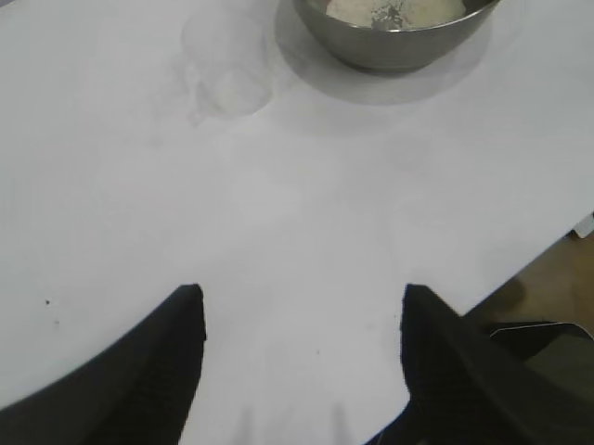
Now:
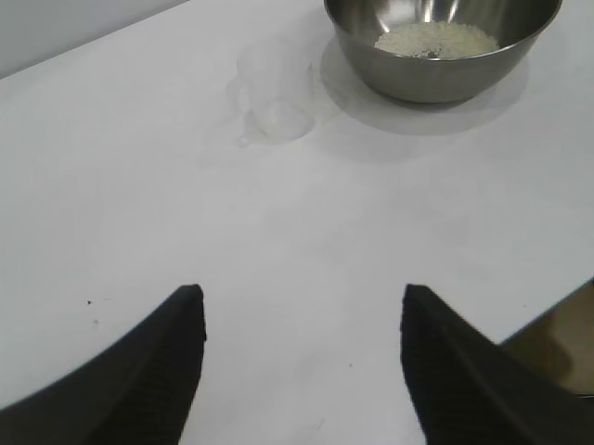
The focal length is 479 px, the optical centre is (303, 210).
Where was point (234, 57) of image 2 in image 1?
[180, 18]
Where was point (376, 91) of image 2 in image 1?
[335, 56]
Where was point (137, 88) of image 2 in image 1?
[75, 57]
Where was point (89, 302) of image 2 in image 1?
[48, 302]
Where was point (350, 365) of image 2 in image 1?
[320, 352]
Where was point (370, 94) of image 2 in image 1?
[329, 58]
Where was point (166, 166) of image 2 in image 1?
[116, 148]
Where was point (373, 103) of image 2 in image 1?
[333, 69]
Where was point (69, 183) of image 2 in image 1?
[10, 171]
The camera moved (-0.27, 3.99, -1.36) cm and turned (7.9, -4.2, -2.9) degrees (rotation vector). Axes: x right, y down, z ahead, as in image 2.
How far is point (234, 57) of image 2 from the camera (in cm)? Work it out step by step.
Same point in image 1: (180, 18)
Lens distortion: small
Without the rotation = (180, 18) rotated by (-7.9, 4.2, 2.9) degrees = (229, 89)
Disparity in y = 89 - 57 = 32 px
Pixels from centre = 89 - 210 = -121 px
Depth = (focal length · move down - pixels from centre · move ahead) / disparity = (479 · 3.99 - (-121) · (-1.36)) / 32 = (1911.21 - 164.56) / 32 = 1746.65 / 32 = 54.6 cm
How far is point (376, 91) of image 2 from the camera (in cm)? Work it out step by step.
Same point in image 1: (335, 56)
Lens distortion: small
Without the rotation = (335, 56) rotated by (-7.9, 4.2, 2.9) degrees = (375, 128)
Disparity in y = 128 - 91 = 37 px
Pixels from centre = 128 - 210 = -82 px
Depth = (focal length · move down - pixels from centre · move ahead) / disparity = (479 · 3.99 - (-82) · (-1.36)) / 37 = (1911.21 - 111.52) / 37 = 1799.69 / 37 = 48.6 cm
